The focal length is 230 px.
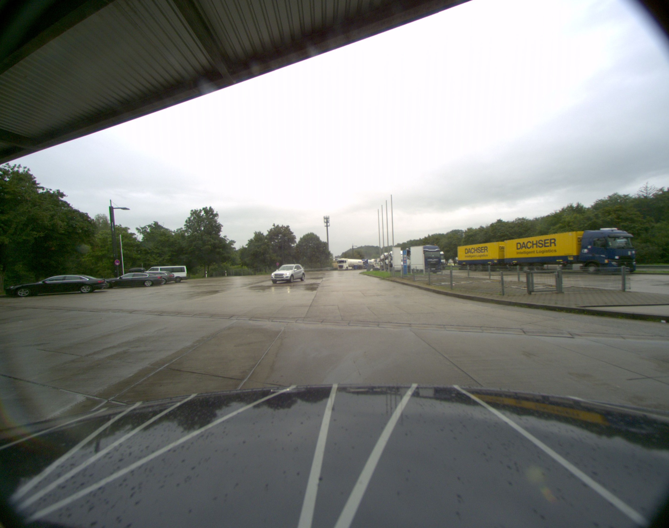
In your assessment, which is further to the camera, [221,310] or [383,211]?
[383,211]

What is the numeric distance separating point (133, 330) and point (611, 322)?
12.5 m

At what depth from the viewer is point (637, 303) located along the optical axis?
729cm

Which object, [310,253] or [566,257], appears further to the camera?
[310,253]

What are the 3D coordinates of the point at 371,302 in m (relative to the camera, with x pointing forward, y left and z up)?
(10.01, -1.53, -1.51)

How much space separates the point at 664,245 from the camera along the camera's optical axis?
3080 cm

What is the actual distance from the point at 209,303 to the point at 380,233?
2948 cm

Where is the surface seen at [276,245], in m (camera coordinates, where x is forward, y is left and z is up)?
(58.61, 14.74, 5.29)

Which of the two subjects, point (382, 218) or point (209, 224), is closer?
point (382, 218)

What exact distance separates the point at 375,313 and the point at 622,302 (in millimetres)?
7864

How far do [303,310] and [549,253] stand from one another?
91.6 feet

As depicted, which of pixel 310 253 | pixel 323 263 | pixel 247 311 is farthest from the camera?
pixel 323 263

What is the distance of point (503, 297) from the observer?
8.81 metres

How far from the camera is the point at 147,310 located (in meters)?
9.43

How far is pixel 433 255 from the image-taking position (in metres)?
30.0

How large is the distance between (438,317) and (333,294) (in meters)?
7.00

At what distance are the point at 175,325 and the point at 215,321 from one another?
3.79ft

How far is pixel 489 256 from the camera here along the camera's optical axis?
104 ft

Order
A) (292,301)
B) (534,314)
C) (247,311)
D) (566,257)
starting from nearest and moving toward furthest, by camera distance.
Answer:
(534,314) → (247,311) → (292,301) → (566,257)

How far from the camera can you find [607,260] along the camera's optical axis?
1952cm

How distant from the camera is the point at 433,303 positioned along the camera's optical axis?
9368 mm

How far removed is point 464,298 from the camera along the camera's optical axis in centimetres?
957

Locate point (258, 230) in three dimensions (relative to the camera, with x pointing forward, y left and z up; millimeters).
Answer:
(56103, 18460, 8662)
